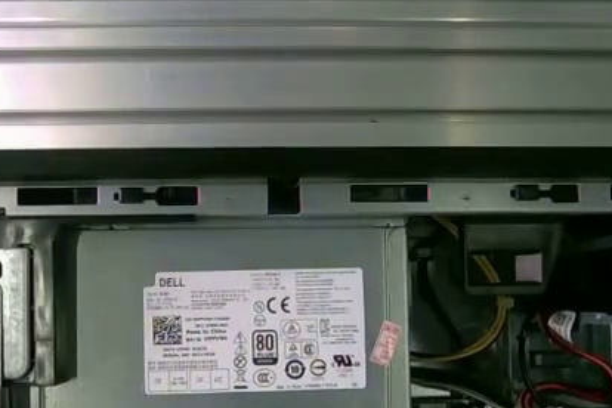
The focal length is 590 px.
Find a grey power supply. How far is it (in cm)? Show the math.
Position in the image: (234, 334)
Endpoints: (77, 336), (407, 330)
Size in pixels = sqrt((407 - 77)^2 + (336 - 330)^2) = 330 px
True size ≈ 11.6 cm
Depth = focal length * true size / size in pixels = 590 * 11.6 / 330 = 20.7 cm
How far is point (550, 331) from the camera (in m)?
0.301
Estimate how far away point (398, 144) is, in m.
0.373
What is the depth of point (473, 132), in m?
0.374
